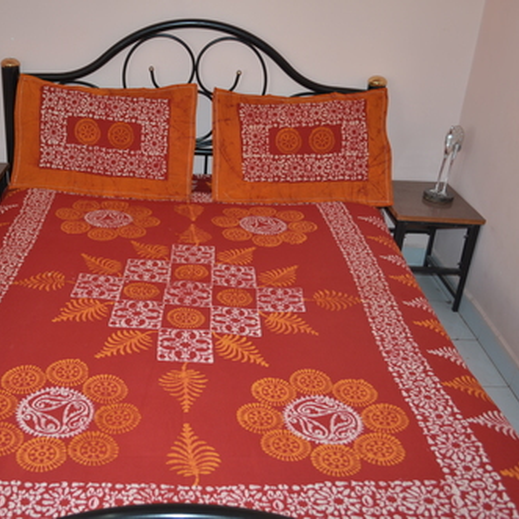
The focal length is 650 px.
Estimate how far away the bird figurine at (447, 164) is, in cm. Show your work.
Edge pixels: (451, 126), (438, 203)
True span ≈ 32.6 cm
Span in pixels = √((451 − 438)² + (203 − 126)²) = 78 px
Distance = focal length × true span / span in pixels = 650 × 32.6 / 78 = 271.7 cm
